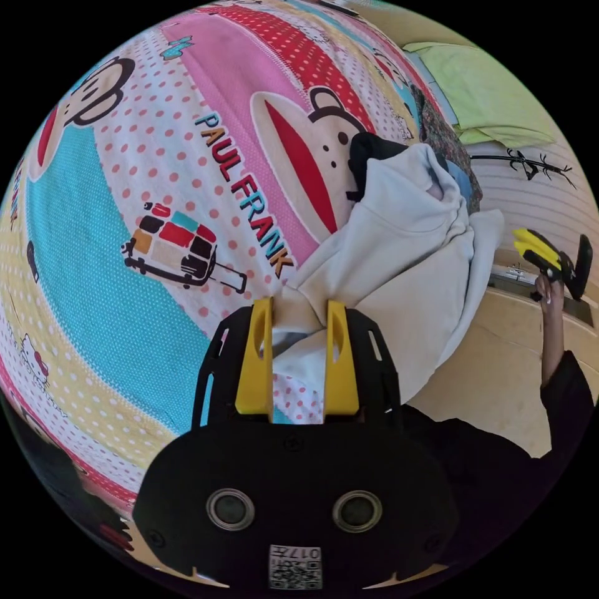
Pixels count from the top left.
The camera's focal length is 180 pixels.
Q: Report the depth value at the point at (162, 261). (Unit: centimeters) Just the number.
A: 10.3
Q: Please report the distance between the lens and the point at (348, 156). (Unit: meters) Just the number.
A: 0.151
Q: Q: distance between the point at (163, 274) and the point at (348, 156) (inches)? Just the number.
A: 8.5
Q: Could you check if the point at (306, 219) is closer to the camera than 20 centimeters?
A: Yes.
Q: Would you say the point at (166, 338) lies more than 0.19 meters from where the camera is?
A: No.
